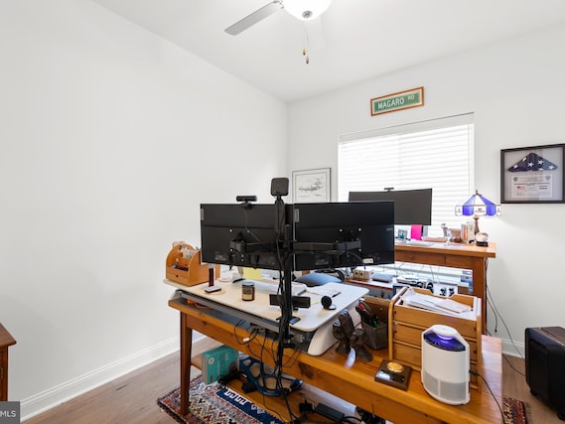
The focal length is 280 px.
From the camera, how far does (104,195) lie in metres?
2.03

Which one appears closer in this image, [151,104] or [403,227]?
[151,104]

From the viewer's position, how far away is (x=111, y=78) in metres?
2.06

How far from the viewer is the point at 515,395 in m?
2.01

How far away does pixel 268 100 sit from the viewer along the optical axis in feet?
12.1

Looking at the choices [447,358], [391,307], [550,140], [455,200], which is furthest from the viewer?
[455,200]

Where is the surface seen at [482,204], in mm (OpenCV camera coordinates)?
(1700, -67, 2451)

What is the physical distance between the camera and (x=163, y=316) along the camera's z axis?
8.02 feet

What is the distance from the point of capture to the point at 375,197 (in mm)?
2763

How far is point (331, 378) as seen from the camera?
1.09 m

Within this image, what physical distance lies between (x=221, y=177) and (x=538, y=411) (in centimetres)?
305

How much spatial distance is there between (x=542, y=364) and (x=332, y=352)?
1691 millimetres

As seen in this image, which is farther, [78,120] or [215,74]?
[215,74]

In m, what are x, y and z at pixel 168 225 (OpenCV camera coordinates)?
(-1.05, 0.13, 2.46)

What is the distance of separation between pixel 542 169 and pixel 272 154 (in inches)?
107

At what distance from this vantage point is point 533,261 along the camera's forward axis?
98.3 inches

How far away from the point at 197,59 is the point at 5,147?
5.92 feet

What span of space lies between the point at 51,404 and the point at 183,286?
1.25 meters

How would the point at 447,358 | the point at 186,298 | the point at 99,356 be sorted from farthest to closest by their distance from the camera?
the point at 99,356, the point at 186,298, the point at 447,358

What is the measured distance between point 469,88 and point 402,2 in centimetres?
119

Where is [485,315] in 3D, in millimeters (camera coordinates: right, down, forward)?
(1596, 818, 2268)

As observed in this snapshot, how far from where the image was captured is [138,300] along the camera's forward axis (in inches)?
88.8

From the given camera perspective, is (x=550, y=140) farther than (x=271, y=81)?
No
